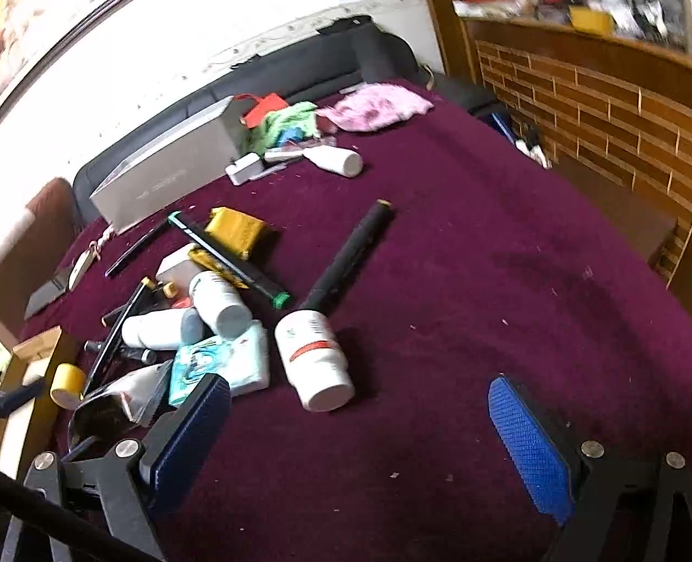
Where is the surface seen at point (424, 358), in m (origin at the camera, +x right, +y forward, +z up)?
(0.046, 0.194, -0.046)

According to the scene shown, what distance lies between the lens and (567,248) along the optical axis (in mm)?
209

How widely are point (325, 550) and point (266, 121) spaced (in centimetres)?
64.8

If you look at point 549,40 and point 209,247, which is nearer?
point 209,247

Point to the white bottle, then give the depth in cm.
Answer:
(314, 354), 18.3 cm

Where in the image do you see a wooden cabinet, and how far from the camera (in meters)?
[621, 108], 0.499 meters

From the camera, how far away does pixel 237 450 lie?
0.187m

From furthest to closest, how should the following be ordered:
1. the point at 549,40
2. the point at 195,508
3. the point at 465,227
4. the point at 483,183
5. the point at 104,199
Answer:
the point at 549,40 > the point at 104,199 > the point at 483,183 > the point at 465,227 > the point at 195,508

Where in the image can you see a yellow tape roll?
(68,378)

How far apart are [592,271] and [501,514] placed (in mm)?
166

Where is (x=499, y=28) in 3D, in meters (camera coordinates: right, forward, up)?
(0.478, 0.773, 0.813)

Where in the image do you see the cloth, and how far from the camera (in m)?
(484, 283), 0.216 m

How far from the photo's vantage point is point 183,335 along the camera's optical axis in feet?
0.795

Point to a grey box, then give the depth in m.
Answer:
[166,173], 0.477 m

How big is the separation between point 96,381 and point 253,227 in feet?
0.716

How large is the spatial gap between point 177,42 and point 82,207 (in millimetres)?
959

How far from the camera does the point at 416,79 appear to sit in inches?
50.30

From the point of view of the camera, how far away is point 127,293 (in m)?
0.373

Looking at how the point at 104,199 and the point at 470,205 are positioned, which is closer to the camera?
the point at 470,205

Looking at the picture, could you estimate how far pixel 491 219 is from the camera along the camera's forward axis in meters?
0.255

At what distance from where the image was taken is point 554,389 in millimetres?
151

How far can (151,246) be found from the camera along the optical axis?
43.7 cm
